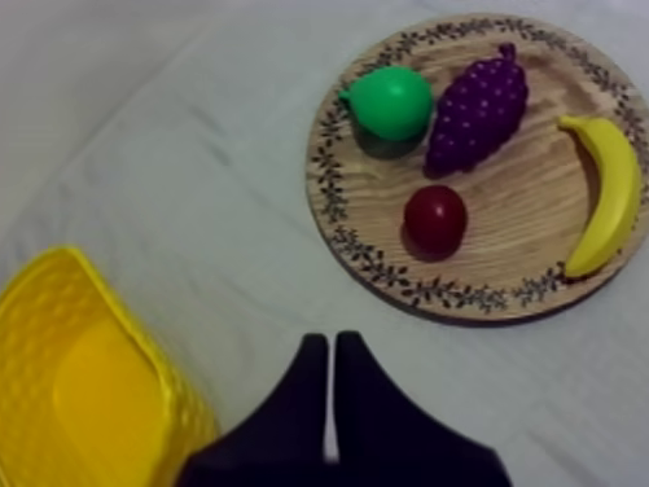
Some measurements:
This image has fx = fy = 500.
With the spot at pixel (176,376) set to zero depth, the yellow basket at (77,389) sits at 129 mm.
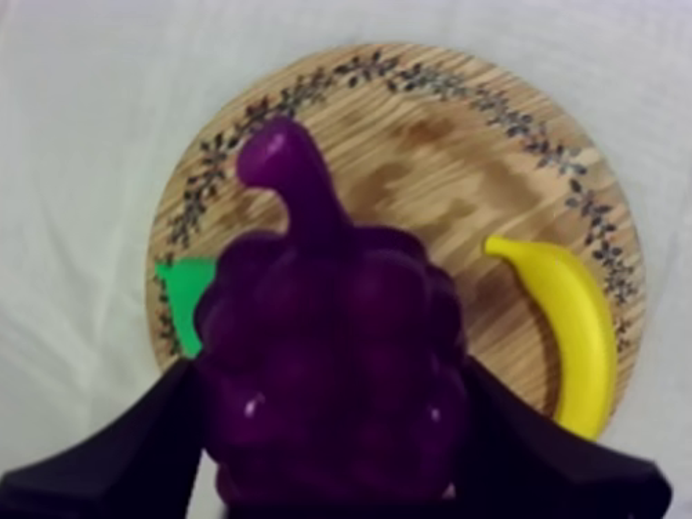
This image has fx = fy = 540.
With the banana at (575,325) set to zero depth, the spot at pixel (134,282) sits at 96 mm.
